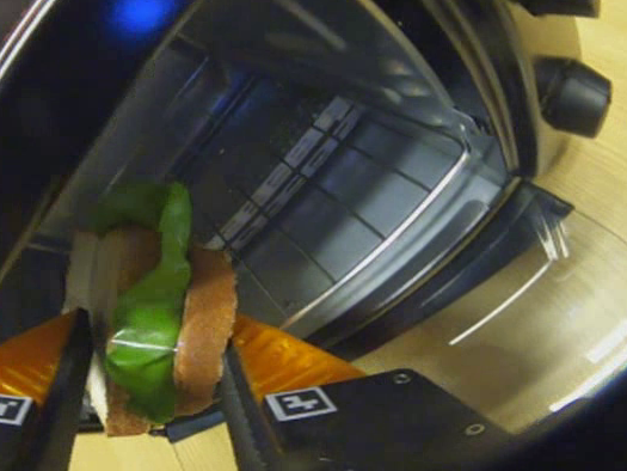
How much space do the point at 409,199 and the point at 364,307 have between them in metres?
0.055

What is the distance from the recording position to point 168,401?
0.103m

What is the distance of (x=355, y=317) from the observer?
0.172m

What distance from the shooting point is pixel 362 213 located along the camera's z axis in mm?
180

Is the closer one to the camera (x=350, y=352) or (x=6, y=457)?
(x=6, y=457)

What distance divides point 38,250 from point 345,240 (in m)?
0.298

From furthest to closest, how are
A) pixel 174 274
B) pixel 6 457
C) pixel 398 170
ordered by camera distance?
pixel 398 170
pixel 174 274
pixel 6 457

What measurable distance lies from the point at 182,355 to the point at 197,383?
0.013 m

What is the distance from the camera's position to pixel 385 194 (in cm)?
17.4

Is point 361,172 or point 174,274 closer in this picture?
point 174,274

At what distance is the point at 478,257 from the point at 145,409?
134mm

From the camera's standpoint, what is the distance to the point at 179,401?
0.343 feet

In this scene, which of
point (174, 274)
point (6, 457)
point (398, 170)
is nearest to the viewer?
point (6, 457)

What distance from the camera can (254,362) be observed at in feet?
0.341

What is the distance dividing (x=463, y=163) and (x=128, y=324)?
137 mm

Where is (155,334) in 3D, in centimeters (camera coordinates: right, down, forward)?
(-3.9, 3.1, 9.4)

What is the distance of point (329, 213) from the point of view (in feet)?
0.633

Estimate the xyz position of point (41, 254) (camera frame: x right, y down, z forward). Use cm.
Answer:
(-25.1, 2.8, 30.5)

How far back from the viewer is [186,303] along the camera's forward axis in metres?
0.100

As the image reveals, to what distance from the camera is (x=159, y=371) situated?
9.7 centimetres

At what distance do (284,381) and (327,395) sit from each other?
17mm

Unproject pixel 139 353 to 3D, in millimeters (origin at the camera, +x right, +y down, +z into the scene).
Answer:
(-43, 38, 93)
